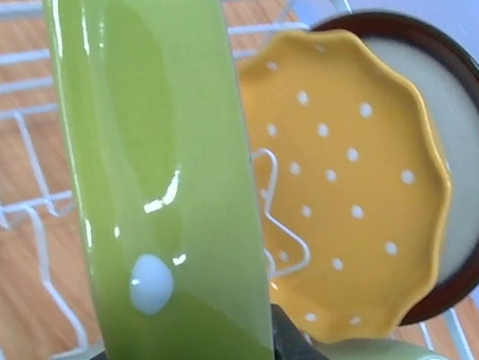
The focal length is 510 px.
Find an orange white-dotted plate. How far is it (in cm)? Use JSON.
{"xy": [337, 115], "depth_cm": 30.0}
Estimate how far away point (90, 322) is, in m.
0.35
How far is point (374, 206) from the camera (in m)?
0.30
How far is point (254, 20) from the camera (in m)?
0.45
